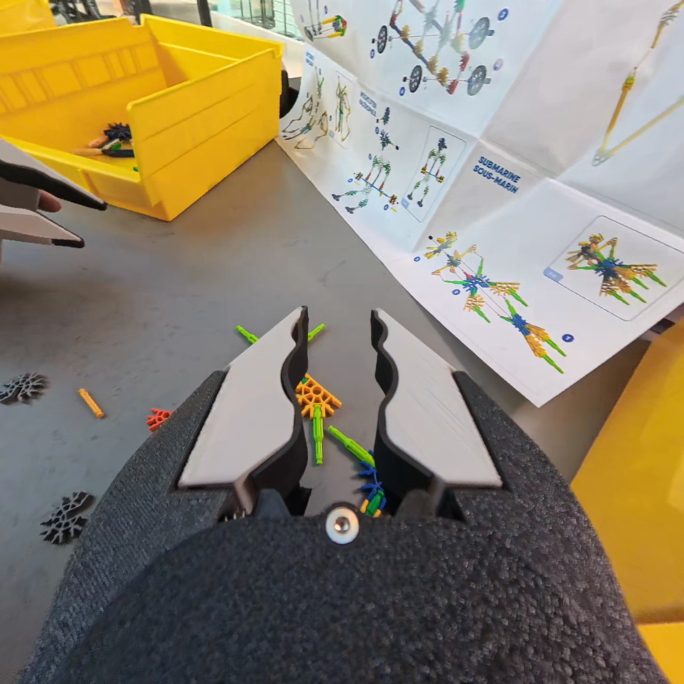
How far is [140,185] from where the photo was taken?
25.2cm

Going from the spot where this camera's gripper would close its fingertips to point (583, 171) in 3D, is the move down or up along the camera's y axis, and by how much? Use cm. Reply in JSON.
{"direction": "up", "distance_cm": 11.3}

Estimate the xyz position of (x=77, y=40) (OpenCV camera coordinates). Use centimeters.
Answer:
(-30.6, -34.9, 33.2)

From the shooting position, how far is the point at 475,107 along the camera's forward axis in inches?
9.26

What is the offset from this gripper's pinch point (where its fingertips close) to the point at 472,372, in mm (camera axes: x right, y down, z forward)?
(104, 38, 75)

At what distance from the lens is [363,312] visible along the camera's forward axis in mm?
254

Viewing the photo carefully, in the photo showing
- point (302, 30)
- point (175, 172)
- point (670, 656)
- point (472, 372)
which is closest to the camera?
point (670, 656)

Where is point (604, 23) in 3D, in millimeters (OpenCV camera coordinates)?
(172, -209, 189)

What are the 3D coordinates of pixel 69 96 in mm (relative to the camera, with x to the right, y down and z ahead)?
(-321, -289, 338)

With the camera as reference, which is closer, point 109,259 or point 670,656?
point 670,656

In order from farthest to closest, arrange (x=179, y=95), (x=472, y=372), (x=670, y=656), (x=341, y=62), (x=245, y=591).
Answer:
1. (x=341, y=62)
2. (x=179, y=95)
3. (x=472, y=372)
4. (x=670, y=656)
5. (x=245, y=591)

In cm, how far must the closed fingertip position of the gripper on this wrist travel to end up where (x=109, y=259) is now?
24.8

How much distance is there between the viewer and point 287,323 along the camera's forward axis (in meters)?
0.121

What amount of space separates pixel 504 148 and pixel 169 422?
0.297 meters

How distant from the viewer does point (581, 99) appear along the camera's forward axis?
0.667 ft

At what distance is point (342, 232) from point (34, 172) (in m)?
0.244

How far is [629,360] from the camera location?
24.8cm

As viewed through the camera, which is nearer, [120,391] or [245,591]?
[245,591]

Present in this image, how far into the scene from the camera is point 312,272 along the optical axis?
27.9 cm

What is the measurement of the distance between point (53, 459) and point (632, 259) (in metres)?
0.389

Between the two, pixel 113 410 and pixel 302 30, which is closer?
pixel 113 410

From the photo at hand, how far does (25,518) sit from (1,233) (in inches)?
6.60

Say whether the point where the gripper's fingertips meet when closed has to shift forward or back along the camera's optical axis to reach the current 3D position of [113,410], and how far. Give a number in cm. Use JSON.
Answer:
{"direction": "forward", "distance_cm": 3.3}

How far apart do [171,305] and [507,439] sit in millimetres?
254

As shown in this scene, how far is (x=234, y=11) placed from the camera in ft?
13.036

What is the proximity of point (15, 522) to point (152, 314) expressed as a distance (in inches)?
5.64

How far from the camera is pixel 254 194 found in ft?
1.144
